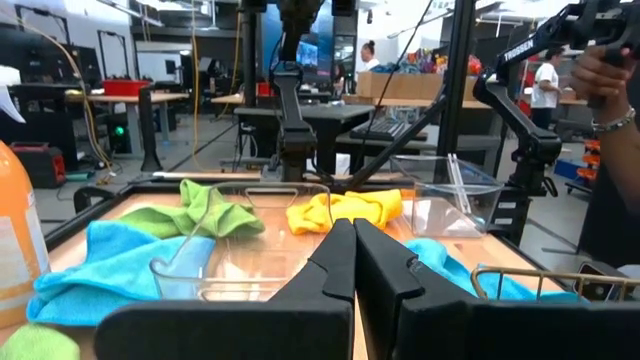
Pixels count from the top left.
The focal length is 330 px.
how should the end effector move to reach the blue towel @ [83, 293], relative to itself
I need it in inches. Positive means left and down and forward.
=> (+10.0, +6.3, +6.7)
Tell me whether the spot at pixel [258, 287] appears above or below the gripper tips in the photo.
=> below
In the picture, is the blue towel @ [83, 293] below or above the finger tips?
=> below
